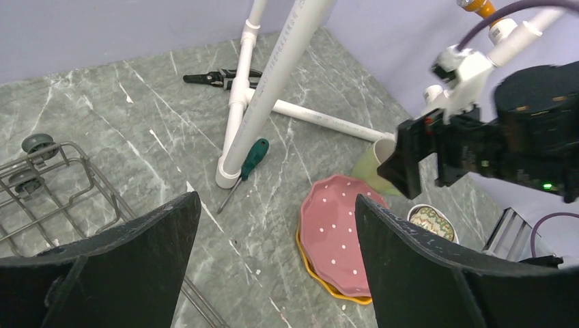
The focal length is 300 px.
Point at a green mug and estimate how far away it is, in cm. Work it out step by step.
Pixel: (379, 152)
Opposite edges: (371, 144), (376, 191)
Size in the image = √((376 − 371)² + (191 − 144)²) = 47 px
Real size ≈ 8.5 cm
Depth = focal length × real size / size in the image = 300 × 8.5 / 47 = 54.3 cm
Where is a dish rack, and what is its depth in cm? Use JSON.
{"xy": [29, 173], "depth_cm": 33.6}
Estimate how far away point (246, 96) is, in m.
0.554
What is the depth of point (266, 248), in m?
0.450
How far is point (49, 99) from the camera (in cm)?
44.8
